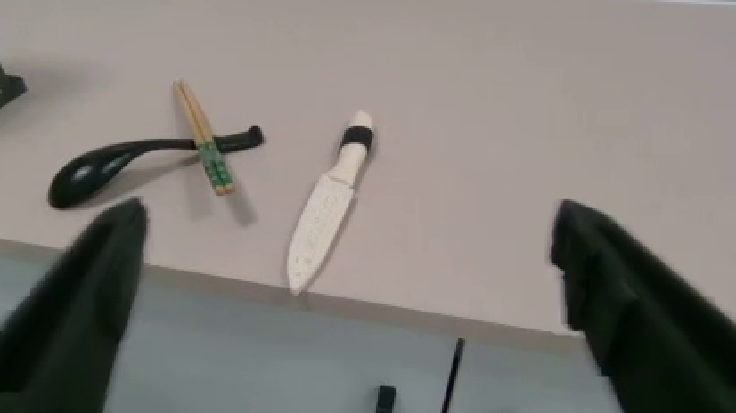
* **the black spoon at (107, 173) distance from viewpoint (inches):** 15.5
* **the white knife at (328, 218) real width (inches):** 1.2
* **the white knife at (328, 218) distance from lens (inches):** 14.8
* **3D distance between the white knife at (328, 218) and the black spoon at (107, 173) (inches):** 6.0
